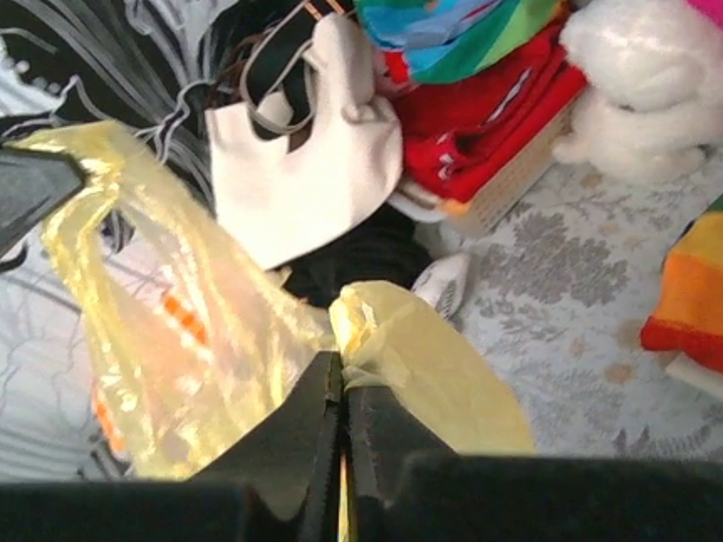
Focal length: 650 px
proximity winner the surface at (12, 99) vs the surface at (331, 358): the surface at (331, 358)
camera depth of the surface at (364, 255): 27.8 inches
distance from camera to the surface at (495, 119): 24.7 inches
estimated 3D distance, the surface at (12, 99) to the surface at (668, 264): 25.8 inches
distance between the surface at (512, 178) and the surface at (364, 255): 6.8 inches
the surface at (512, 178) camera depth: 25.9 inches
